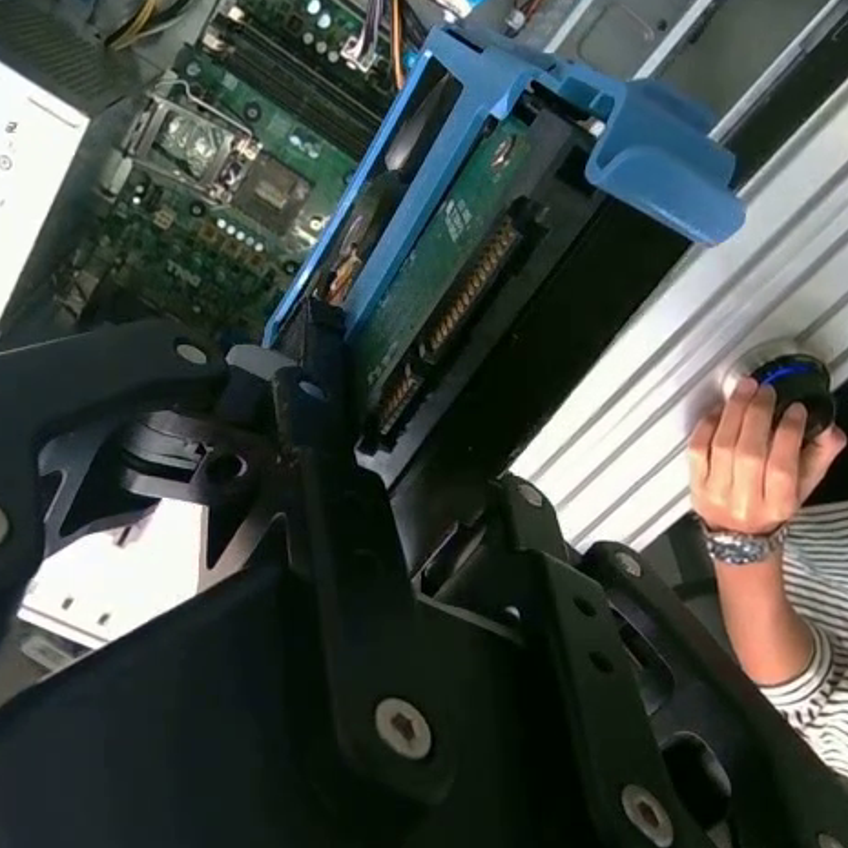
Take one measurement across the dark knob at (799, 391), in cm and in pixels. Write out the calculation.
Real span: about 6.3 cm
Endpoints: (781, 356), (820, 432)
Apparent span = sqrt((820 - 781)^2 + (432 - 356)^2) = 85 px
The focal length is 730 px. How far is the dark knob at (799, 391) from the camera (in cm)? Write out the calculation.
Distance from the camera = focal length * real span / apparent span = 730 * 6.3 / 85 = 54.1 cm
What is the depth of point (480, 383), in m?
0.12
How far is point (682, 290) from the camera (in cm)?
53.1
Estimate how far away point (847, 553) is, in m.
0.83
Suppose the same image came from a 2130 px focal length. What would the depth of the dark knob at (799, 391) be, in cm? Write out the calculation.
Distance from the camera = focal length * real span / apparent span = 2130 * 6.3 / 85 = 157.9 cm
